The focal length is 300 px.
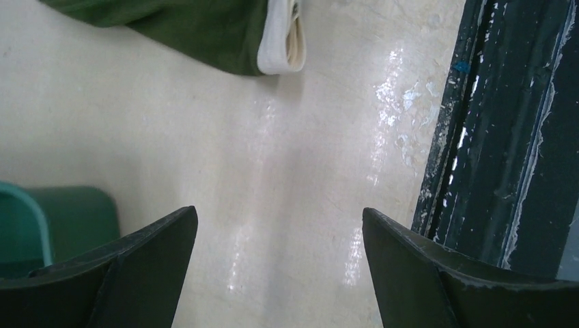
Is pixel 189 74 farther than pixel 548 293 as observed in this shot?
Yes

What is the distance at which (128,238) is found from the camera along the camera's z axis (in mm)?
100

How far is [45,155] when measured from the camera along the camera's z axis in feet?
0.786

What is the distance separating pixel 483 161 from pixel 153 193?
11.03 inches

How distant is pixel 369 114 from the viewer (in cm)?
25.0

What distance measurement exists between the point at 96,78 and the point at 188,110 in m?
0.080

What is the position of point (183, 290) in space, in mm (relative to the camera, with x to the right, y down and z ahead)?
(-92, 105, 245)

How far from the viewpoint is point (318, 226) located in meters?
0.250

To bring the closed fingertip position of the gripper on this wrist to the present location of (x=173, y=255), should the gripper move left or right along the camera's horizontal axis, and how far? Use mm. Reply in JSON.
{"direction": "left", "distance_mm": 41}

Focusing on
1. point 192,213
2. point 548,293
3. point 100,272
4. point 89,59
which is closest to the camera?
point 548,293

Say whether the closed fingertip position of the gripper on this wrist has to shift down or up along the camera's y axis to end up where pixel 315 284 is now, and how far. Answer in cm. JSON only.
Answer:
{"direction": "down", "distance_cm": 7.7}

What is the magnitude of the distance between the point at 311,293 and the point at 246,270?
5.9cm

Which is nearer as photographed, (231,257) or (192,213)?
(192,213)

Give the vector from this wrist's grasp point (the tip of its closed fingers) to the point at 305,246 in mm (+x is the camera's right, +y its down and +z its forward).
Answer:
(18, 44, 101)

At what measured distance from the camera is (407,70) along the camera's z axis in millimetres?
251

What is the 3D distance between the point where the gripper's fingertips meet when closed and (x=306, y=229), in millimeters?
107

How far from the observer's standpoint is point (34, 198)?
0.516 ft

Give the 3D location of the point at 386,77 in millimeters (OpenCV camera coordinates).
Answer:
(80, -75, 250)

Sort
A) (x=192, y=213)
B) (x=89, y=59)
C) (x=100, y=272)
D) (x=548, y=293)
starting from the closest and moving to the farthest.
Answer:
(x=548, y=293)
(x=100, y=272)
(x=192, y=213)
(x=89, y=59)

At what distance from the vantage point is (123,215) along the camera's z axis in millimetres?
242

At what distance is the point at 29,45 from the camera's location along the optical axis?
0.238 meters

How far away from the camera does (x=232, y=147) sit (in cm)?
24.6

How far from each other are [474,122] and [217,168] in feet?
0.727

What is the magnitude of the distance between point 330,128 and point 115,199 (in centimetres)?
18.9

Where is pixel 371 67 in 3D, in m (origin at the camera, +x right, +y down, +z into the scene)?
(0.066, -0.083, 0.250)

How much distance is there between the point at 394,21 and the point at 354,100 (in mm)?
77

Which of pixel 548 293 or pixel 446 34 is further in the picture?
pixel 446 34
